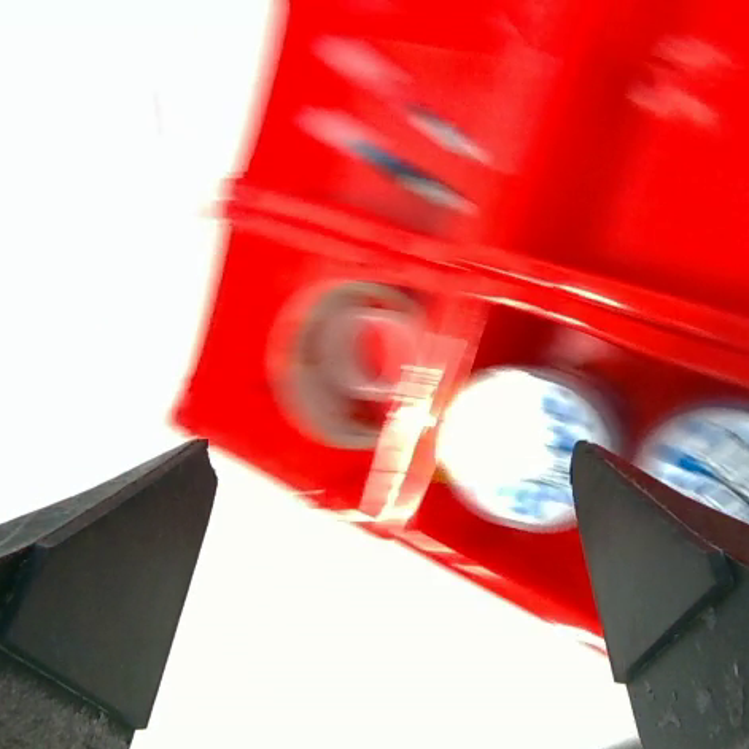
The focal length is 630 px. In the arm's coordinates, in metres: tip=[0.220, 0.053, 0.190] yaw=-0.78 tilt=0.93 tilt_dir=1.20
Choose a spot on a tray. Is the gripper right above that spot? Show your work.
Tray: at (687, 191)
Going straight down, the gripper lands at: (531, 416)
Error right in the image: about 0.049 m
Error up in the image: about 0.099 m
Image right, in the arm's axes = (cos(yaw), sin(yaw)) = (cos(-0.78), sin(-0.78)) = (0.711, -0.703)
Image up, in the arm's axes = (-sin(yaw), cos(yaw)) = (0.703, 0.711)
Move = error right * image right + error up * image up = 0.049 * (0.711, -0.703) + 0.099 * (0.703, 0.711) = (0.104, 0.036) m
New position = tip + move = (0.220, 0.053) + (0.104, 0.036) = (0.324, 0.089) m
Length of the move = sqrt(0.104^2 + 0.036^2) = 0.110 m
Lined up (within 0.02 m)? 0.110 >= 0.02, so no
